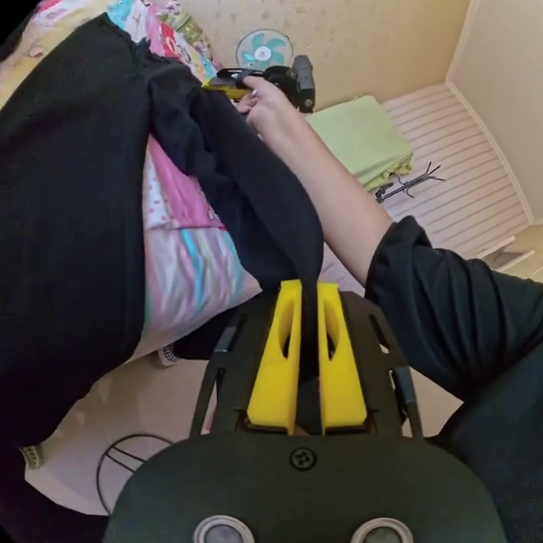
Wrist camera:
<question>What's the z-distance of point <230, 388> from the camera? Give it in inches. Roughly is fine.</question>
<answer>3</answer>
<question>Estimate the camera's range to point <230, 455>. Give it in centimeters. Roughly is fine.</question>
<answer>4</answer>
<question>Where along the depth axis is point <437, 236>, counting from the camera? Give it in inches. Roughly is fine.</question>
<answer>73</answer>
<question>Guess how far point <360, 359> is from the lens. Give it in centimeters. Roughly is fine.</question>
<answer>7</answer>
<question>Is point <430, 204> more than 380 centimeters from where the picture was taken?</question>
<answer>No.</answer>
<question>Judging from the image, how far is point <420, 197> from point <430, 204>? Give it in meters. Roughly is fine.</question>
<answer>0.14</answer>
